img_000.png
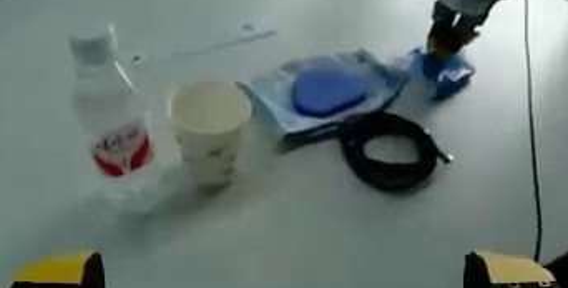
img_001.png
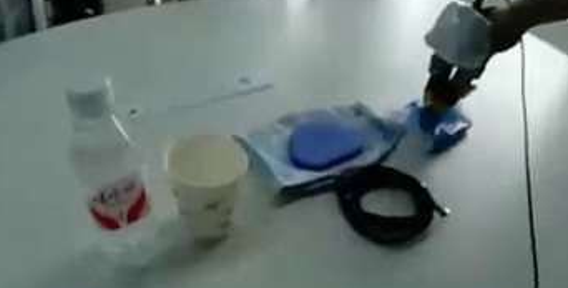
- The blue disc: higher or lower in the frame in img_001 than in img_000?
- Lower.
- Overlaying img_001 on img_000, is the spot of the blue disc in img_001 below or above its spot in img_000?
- Below.
